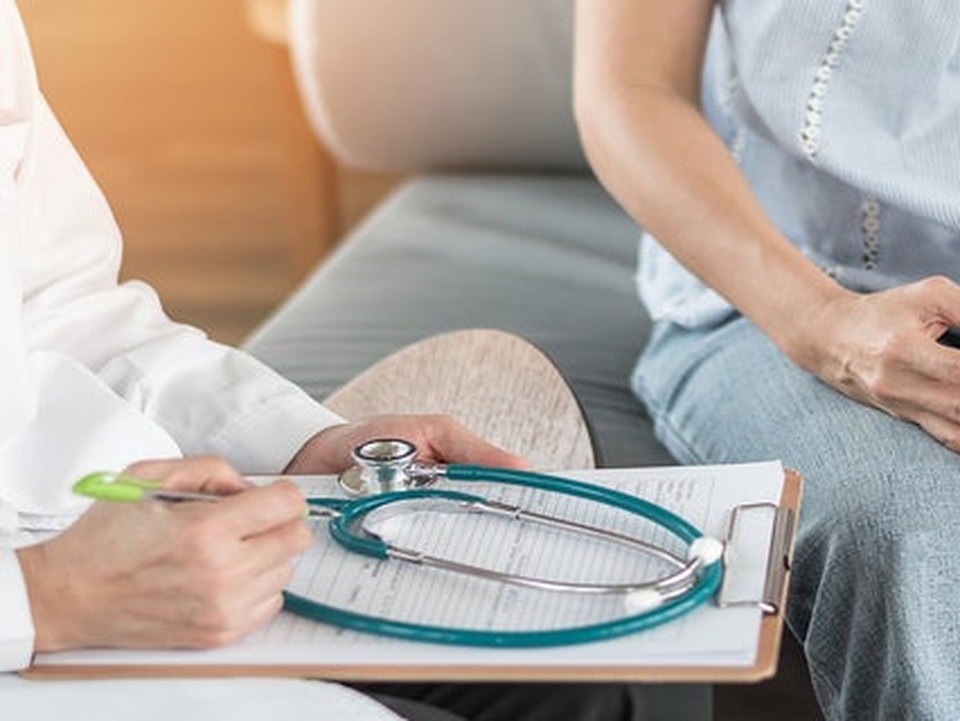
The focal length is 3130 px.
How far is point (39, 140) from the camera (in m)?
1.442
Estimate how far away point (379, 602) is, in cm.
124.6
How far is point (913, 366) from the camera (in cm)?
147.5
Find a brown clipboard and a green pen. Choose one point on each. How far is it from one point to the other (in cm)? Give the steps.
Brown clipboard: at (508, 672), depth ~ 118.6 cm
Green pen: at (152, 492), depth ~ 121.8 cm
Gap in the image plane ~ 15.6 cm
Depth gap = 121.8 - 118.6 = 3.2 cm
Total distance = sqrt(gap in the image plane**2 + depth gap**2) = sqrt(15.6**2 + 3.2**2) = 15.9 cm
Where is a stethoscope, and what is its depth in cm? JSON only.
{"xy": [415, 490], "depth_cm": 130.6}
